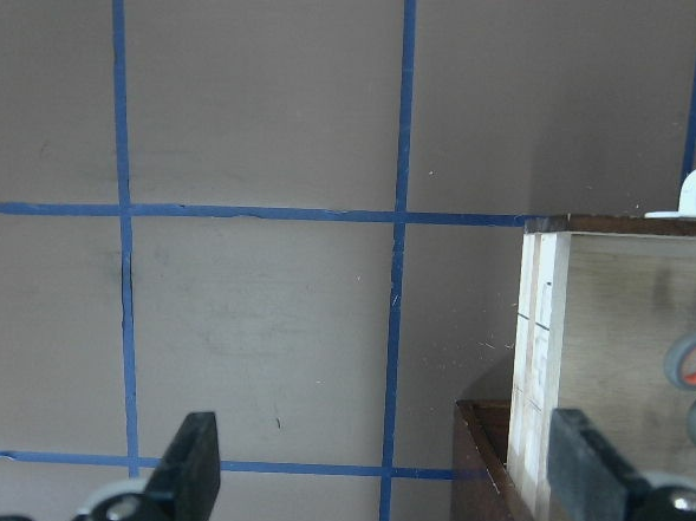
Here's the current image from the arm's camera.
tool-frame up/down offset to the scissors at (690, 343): down 4.4 centimeters
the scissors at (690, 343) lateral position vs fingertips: right 21.4 centimeters
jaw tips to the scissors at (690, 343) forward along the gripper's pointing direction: 20.6 centimeters
